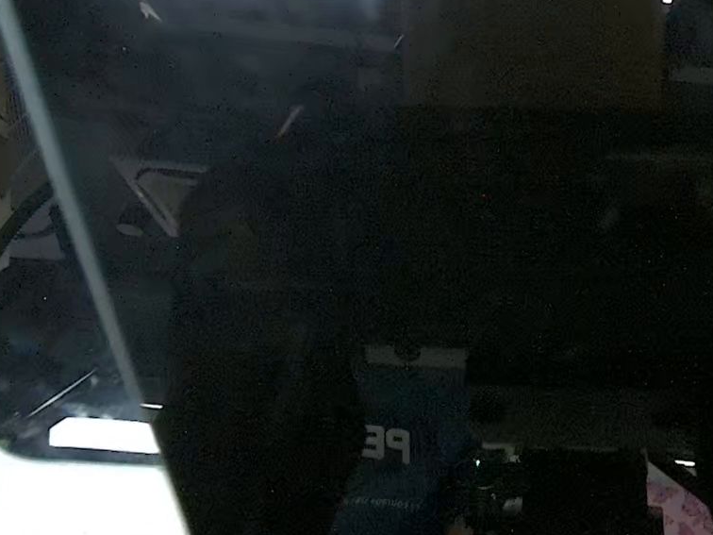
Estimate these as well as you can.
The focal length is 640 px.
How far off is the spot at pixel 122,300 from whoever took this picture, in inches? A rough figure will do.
6 in.
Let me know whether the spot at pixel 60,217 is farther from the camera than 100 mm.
Yes.
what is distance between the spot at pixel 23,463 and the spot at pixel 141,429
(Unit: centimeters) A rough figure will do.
3 cm.
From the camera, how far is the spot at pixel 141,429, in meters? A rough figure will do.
0.16 m.
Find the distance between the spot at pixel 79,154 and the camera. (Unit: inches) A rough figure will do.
6 in.
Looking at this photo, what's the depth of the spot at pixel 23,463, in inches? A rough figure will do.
7 in.
